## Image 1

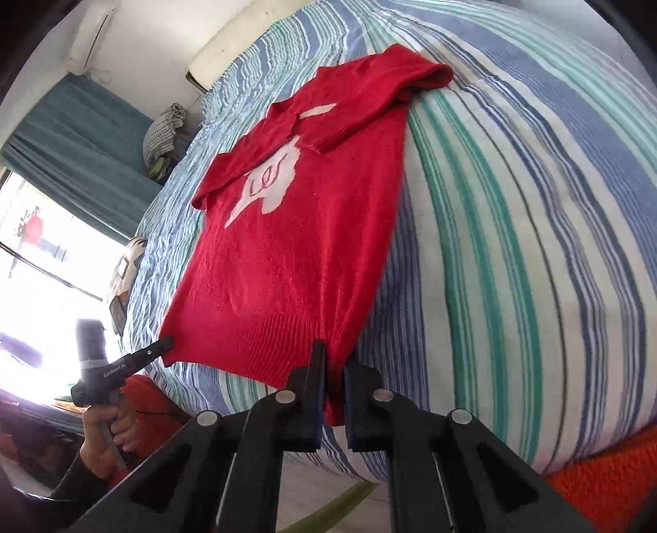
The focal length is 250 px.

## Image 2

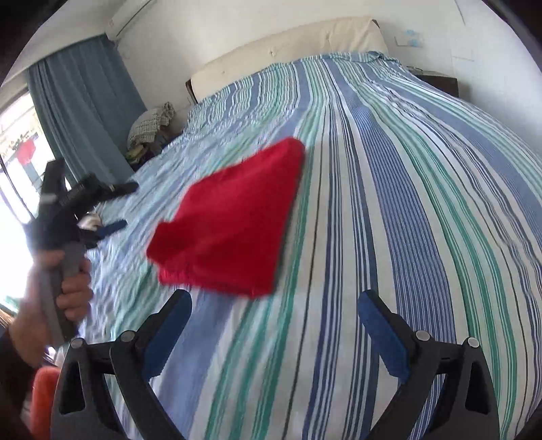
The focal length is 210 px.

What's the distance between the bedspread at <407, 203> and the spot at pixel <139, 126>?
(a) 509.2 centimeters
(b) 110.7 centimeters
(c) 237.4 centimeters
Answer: c
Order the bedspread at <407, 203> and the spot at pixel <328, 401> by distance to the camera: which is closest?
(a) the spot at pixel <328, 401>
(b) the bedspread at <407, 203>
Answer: a
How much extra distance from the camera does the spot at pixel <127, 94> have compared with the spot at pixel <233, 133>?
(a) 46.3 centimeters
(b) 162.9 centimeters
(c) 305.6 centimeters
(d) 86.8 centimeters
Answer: d
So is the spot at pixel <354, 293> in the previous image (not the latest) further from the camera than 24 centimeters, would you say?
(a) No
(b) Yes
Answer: a
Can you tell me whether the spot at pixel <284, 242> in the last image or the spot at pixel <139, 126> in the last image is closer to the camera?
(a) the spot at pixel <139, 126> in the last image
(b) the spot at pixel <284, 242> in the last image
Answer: b
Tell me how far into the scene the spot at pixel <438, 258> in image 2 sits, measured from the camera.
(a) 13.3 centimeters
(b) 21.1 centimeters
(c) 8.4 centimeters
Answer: a
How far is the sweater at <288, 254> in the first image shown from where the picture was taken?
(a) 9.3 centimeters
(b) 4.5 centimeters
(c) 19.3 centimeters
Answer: c
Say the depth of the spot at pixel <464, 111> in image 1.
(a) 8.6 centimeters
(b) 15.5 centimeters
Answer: b
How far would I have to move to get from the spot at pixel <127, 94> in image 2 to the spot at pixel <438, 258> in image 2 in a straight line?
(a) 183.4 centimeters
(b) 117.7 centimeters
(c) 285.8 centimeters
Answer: c
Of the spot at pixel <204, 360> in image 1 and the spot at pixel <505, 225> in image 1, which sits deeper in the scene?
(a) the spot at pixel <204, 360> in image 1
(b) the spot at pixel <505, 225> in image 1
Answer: a
